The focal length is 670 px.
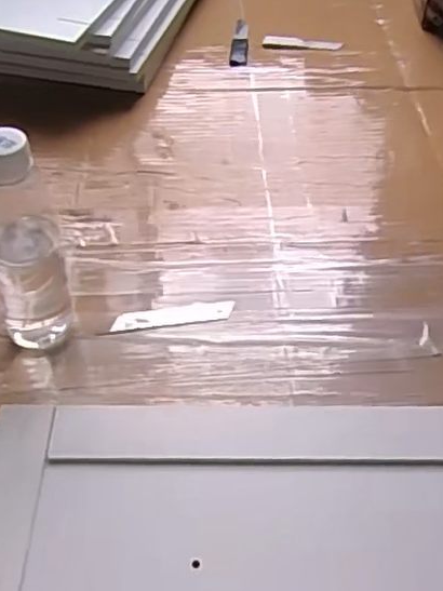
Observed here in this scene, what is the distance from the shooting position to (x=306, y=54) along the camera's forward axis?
0.85m

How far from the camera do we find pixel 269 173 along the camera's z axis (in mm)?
689

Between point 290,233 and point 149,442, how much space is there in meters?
0.24

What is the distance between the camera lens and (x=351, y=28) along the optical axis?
89.4 cm

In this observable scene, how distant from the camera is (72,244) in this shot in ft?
2.03

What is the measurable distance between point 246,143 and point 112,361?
0.31 m

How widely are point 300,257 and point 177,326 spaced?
136mm

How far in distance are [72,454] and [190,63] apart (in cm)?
54.1

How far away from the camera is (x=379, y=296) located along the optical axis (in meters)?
0.58

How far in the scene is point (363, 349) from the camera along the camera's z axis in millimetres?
546

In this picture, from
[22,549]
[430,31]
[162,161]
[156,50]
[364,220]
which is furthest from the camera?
[430,31]

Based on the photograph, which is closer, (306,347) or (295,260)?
(306,347)

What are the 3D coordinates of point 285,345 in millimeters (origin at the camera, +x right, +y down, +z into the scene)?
(52, 40, 547)

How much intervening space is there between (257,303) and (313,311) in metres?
0.05

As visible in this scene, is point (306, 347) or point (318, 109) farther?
point (318, 109)

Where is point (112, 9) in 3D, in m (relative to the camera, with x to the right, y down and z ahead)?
(-0.124, -0.327, 0.739)

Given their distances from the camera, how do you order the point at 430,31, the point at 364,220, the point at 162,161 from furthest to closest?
1. the point at 430,31
2. the point at 162,161
3. the point at 364,220

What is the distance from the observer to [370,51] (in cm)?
85.0

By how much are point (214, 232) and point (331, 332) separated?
0.502ft

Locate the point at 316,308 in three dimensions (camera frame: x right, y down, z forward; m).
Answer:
(0.081, 0.011, 0.571)

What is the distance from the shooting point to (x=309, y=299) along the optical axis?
0.58 m

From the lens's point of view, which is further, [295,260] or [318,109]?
[318,109]

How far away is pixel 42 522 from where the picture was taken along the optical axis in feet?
1.48
